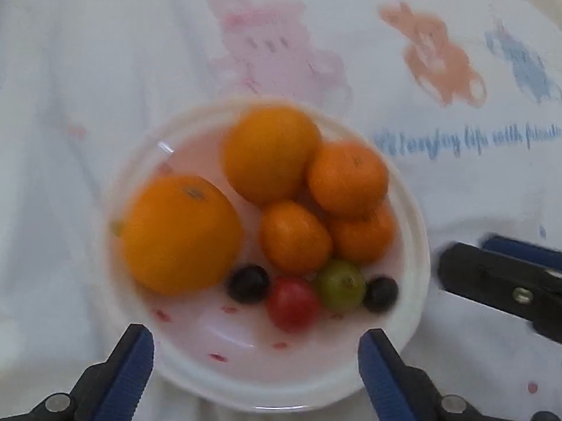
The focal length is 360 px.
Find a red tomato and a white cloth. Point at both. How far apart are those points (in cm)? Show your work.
Red tomato: pixel (292, 307), depth ≈ 18.5 cm
White cloth: pixel (72, 16), depth ≈ 23.5 cm
Offset across the image ≈ 29.4 cm
Depth offset = 23.5 - 18.5 = 5.0 cm
Straight-line distance = sqrt(offset across the image^2 + depth offset^2) = sqrt(29.4^2 + 5.0^2) = 29.8 cm
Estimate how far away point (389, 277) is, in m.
0.199
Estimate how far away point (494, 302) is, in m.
0.101
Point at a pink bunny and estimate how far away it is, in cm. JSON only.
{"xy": [439, 65], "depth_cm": 28.0}
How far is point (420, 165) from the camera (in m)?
0.245
